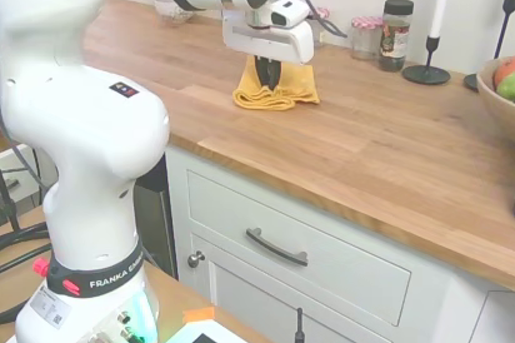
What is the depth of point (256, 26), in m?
0.918
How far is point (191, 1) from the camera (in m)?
0.826
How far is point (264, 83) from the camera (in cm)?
101.6
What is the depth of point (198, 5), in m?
0.831
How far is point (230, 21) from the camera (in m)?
0.972
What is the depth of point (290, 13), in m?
0.870
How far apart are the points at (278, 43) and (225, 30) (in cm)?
13.1
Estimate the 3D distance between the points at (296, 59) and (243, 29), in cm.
13.2
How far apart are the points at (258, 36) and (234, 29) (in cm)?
6.0
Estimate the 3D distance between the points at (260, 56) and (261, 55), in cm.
1.2
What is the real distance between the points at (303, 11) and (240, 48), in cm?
16.4
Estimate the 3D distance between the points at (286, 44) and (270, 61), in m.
0.069
